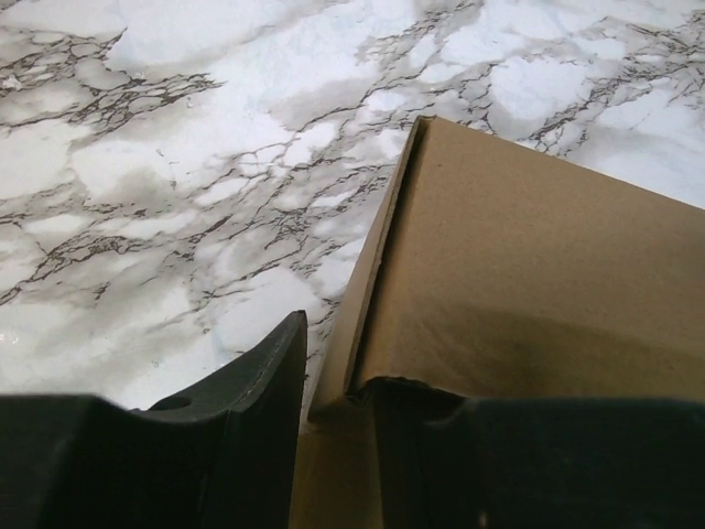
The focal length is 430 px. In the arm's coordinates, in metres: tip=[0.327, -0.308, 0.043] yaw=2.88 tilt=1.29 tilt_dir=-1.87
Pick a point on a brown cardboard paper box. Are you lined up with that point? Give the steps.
Brown cardboard paper box: pixel (518, 272)
Going straight down, the gripper lands at: (336, 324)
Gap right in the image ≈ 0.022 m
Gap up in the image ≈ -0.015 m, after correcting for the viewing angle (in raw pixels, the point is above the landing spot)
Image right, in the arm's axes = (cos(yaw), sin(yaw)) = (cos(2.88), sin(2.88)) = (-0.966, 0.259)
Image up, in the arm's axes = (-sin(yaw), cos(yaw)) = (-0.259, -0.966)
Move = gap right × image right + gap up × image up = 0.022 × (-0.966, 0.259) + (-0.015) × (-0.259, -0.966) = (-0.017, 0.020) m
New position = tip + move = (0.327, -0.308) + (-0.017, 0.020) = (0.310, -0.288) m
Length of the move = √((-0.017)² + 0.020²) = 0.026 m
Lined up (within 0.02 m)? 0.026 ≥ 0.02, so no
